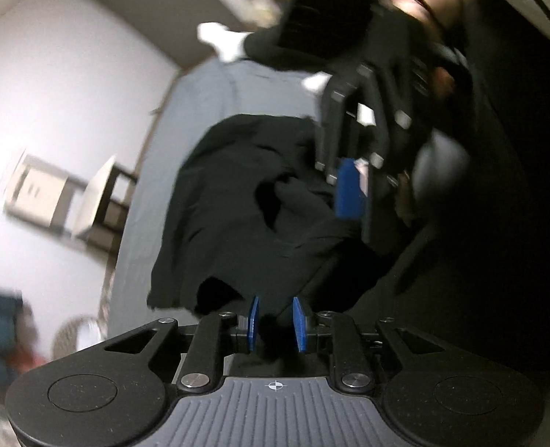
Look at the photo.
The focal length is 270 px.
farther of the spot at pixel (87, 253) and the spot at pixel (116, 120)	The spot at pixel (116, 120)
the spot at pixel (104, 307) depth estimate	1.38 m
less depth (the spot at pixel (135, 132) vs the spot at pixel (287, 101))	The spot at pixel (287, 101)
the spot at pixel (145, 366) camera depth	0.06 m
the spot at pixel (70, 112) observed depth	1.39 m
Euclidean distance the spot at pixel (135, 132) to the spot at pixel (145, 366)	2.29 m
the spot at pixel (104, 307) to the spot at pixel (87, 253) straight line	0.37 m
